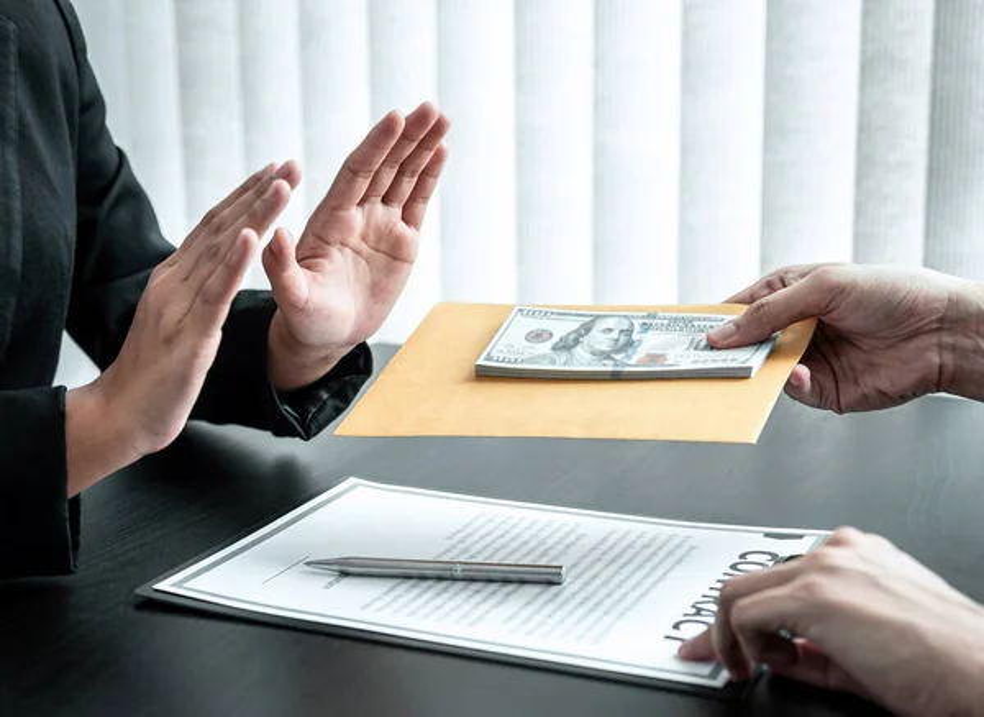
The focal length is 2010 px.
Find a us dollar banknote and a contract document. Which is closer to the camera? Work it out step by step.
Us dollar banknote: pixel (614, 347), depth ~ 111.9 cm
Contract document: pixel (492, 621), depth ~ 94.0 cm
Comparison: 94.0 < 111.9
Closer to the camera: contract document
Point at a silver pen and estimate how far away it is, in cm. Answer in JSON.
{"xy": [445, 568], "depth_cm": 99.0}
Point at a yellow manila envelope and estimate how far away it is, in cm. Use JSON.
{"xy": [558, 402], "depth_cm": 105.6}
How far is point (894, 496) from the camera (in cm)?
110.9
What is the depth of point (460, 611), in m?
0.952
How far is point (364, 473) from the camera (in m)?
1.186
